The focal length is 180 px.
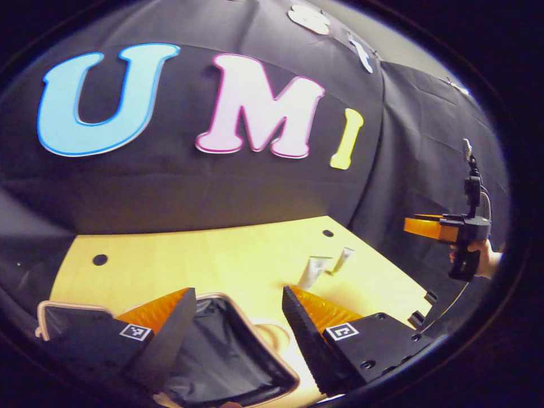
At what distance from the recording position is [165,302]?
85 millimetres

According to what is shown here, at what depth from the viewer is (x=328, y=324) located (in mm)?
73

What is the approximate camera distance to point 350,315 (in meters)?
0.080

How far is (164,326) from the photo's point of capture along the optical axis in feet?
0.194

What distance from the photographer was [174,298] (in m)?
0.094

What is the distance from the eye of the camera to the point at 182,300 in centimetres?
9.3

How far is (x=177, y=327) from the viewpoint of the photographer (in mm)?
68

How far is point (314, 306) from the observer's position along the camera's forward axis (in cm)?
9.5
